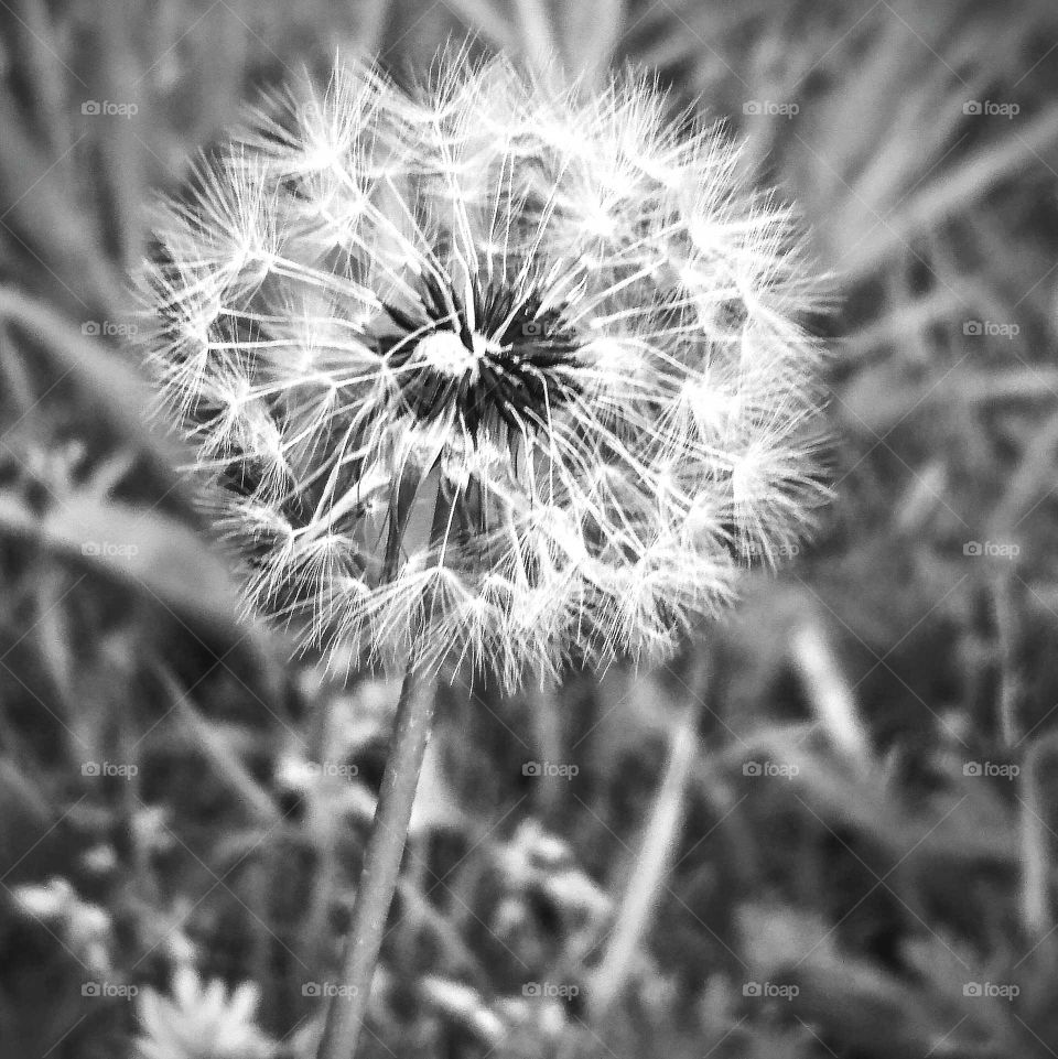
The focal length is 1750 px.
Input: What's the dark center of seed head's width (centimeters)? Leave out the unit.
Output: 1.3
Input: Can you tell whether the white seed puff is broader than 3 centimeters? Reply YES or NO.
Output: YES.
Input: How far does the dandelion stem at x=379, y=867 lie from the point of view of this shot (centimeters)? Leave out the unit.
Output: 11.5
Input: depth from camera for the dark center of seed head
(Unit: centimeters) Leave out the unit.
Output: 11.5
